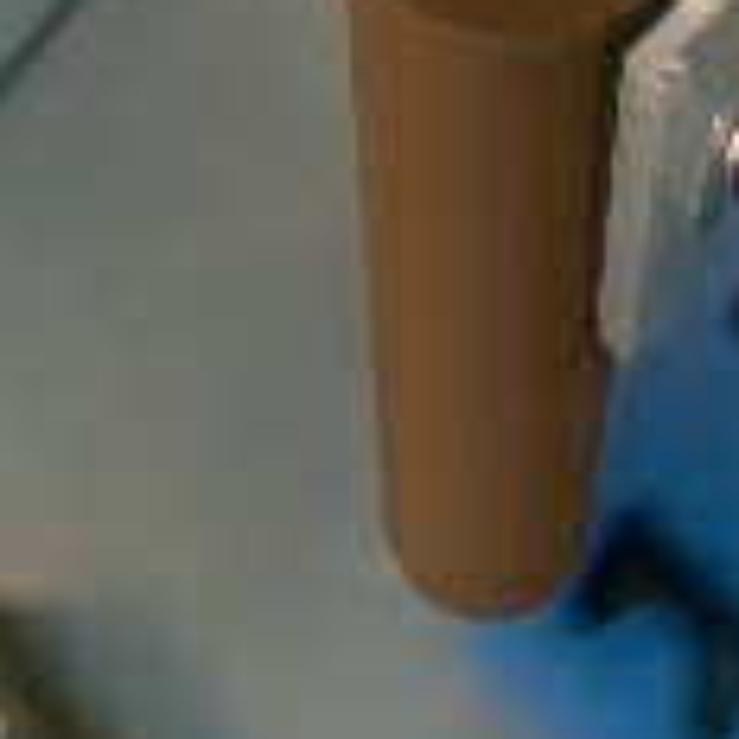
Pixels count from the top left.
the spot at pixel (41, 544) distance from the spot at pixel (117, 391) (centimetres):
5
farther object (the spot at pixel (697, 417) | the spot at pixel (487, 691)):
spot at pixel (487, 691)
nearest to cam (the spot at pixel (710, 423)|the spot at pixel (92, 512)):
spot at pixel (710, 423)
measured depth of the spot at pixel (117, 391) (centimetres):
39
the spot at pixel (124, 136) depth value (centimetres):
42
the spot at pixel (92, 512) distance from the spot at pixel (710, 423) (centimetres):
23
lens-to-spot at pixel (41, 544) distance (centimetres):
38
the spot at pixel (487, 691) / the spot at pixel (697, 417) distance (centimetres):
10
